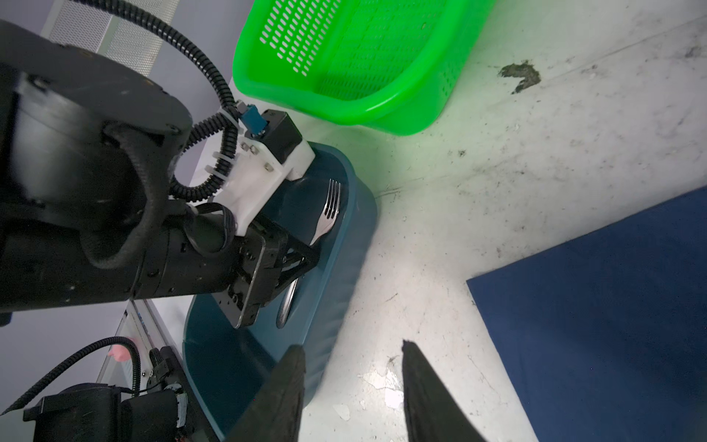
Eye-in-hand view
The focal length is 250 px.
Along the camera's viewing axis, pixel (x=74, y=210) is 0.100 metres out.
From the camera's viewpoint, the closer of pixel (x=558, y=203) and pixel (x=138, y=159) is pixel (x=138, y=159).
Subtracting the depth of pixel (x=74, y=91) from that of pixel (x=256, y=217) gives 0.123 metres.
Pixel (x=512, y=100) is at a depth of 0.203 metres.
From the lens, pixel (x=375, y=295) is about 0.228 metres away.
